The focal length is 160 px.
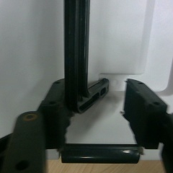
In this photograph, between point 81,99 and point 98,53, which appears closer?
point 81,99

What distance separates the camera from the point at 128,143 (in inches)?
5.22

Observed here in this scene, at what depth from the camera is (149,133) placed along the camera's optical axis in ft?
0.242

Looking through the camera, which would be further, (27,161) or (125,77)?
(125,77)

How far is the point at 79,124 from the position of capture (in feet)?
0.416

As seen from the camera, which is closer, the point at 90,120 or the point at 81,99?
the point at 81,99

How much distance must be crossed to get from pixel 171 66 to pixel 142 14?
0.044m

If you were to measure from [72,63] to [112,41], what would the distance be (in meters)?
0.057

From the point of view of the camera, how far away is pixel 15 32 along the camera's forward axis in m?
0.104

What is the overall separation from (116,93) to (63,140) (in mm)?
61

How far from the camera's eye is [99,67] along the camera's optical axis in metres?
0.113

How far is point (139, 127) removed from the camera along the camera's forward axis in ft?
0.257

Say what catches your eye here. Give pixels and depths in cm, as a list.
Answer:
- short black bar [99,154]: 13.2 cm

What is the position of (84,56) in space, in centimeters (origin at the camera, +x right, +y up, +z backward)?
(-0.1, 1.2, -6.2)

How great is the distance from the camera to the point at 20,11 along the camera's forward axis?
10.1cm

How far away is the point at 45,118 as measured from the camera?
7.1 cm

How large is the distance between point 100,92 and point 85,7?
0.055 m

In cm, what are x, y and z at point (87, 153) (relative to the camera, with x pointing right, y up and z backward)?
(0.1, -5.6, -13.1)
